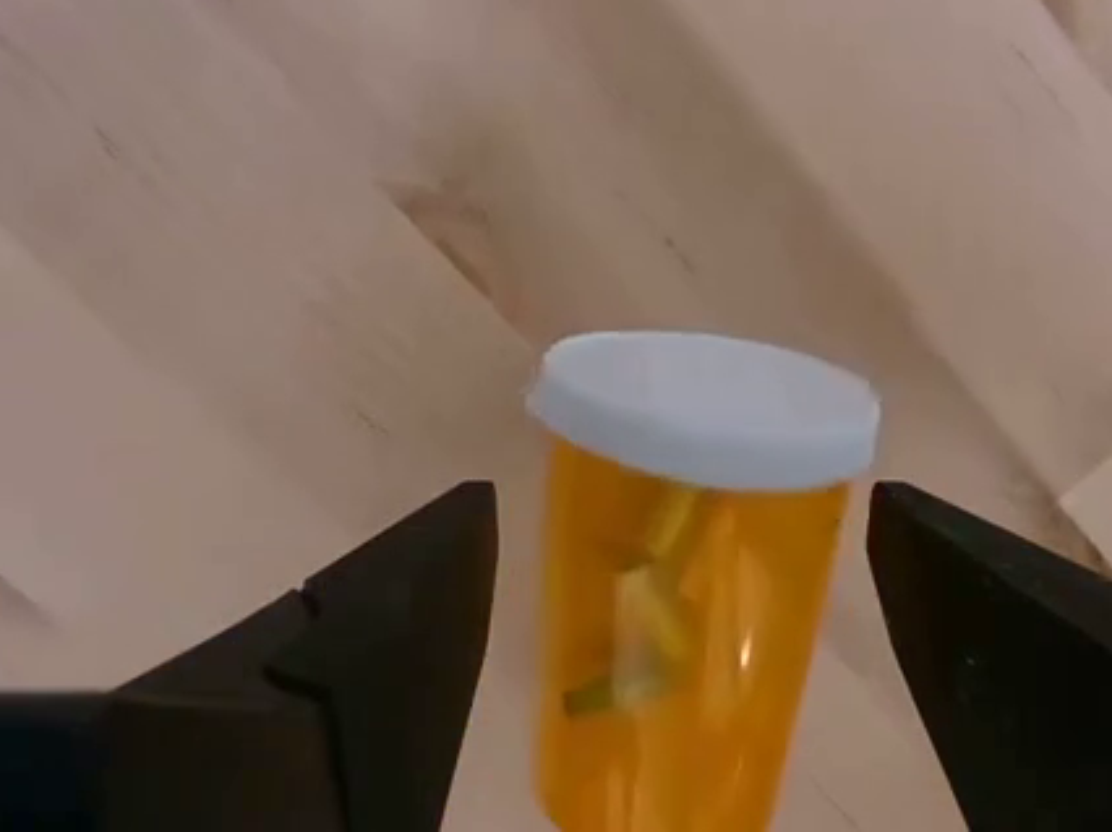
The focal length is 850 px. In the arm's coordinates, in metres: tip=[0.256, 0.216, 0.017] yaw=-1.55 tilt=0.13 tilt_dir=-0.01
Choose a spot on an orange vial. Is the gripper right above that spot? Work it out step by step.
Orange vial: at (682, 611)
Spot straight below the gripper: (694, 506)
Offset right in the picture ≈ -0.001 m
Offset up in the picture ≈ -0.014 m
Picture right, in the arm's axes = (cos(yaw), sin(yaw)) = (cos(-1.55), sin(-1.55)) = (0.021, -1.000)
Picture up, in the arm's axes = (-sin(yaw), cos(yaw)) = (1.000, 0.021)
Move = offset right × picture right + offset up × picture up = -0.001 × (0.021, -1.000) + (-0.014) × (1.000, 0.021) = (-0.014, 0.001) m
New position = tip + move = (0.256, 0.216) + (-0.014, 0.001) = (0.242, 0.217) m
Distance to move = √((-0.014)² + 0.001²) = 0.014 m
Lined up (within 0.02 m)? 0.014 < 0.02, so yes
